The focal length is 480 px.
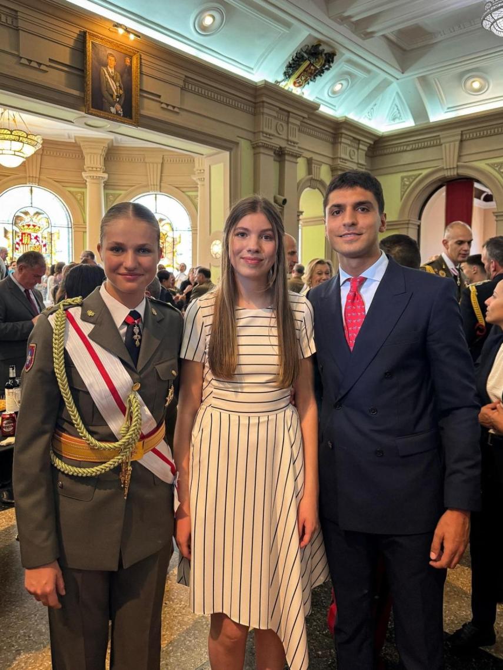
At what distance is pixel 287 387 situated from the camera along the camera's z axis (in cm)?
150

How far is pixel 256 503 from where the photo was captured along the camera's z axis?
57.3 inches

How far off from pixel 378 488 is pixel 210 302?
2.54ft

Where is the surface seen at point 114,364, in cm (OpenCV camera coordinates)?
(-37, 8, 129)

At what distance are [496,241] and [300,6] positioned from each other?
6170mm

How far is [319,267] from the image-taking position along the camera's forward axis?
4.89 meters

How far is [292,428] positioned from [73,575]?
0.73 meters

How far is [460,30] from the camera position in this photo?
28.5 ft

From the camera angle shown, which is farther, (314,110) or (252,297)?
(314,110)

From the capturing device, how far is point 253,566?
4.79 feet

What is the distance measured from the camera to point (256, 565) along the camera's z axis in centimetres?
146

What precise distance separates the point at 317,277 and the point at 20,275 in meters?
2.70

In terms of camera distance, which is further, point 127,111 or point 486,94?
point 486,94

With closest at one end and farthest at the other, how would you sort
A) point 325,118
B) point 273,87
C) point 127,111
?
point 127,111, point 273,87, point 325,118

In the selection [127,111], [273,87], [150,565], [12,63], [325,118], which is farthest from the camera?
[325,118]

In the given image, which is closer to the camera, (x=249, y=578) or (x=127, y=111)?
(x=249, y=578)

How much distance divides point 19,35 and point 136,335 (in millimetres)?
5803

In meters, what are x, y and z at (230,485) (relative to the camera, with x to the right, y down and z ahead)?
(-0.06, 0.45, 1.45)

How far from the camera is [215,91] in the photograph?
25.2 feet

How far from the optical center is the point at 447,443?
141 centimetres

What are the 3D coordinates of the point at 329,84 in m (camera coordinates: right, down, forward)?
(1.52, -4.89, 9.39)

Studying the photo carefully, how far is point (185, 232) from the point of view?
45.1 feet

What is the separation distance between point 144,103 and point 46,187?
6756mm
